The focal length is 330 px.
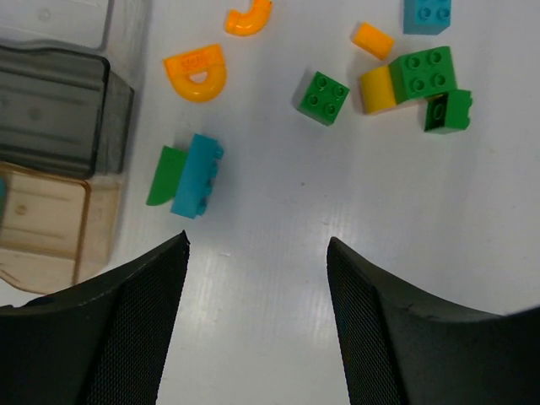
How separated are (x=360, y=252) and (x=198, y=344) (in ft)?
0.55

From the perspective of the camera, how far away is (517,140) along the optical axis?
0.993ft

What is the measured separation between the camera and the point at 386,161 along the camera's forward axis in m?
0.29

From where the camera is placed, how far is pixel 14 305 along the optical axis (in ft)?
0.92

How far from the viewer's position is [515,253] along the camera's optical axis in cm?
31.2

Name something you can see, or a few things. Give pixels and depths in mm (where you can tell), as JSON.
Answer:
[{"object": "green four-stud brick", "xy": [322, 97], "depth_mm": 267}, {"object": "clear box", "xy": [51, 17]}, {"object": "orange quarter-curve", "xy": [249, 17], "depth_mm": 268}, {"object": "smoky grey box", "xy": [55, 105], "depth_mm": 268}, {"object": "teal brick", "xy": [196, 175], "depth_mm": 251}, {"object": "green wedge", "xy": [166, 175], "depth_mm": 250}]

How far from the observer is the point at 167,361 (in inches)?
11.64

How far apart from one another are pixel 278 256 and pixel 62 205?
187 millimetres

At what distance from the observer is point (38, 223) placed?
27.4 cm

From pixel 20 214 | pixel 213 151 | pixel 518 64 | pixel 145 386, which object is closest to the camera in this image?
pixel 145 386

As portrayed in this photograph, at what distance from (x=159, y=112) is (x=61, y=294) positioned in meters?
0.23

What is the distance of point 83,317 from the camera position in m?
0.07

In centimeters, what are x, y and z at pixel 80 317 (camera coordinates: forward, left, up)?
(6.8, 3.9, -2.4)

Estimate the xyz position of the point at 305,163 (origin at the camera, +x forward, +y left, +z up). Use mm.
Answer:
(289, -32, 36)

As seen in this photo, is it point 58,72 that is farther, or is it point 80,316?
point 58,72

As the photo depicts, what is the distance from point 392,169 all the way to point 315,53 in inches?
4.78

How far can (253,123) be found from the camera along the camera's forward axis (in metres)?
0.28

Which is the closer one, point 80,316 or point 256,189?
point 80,316
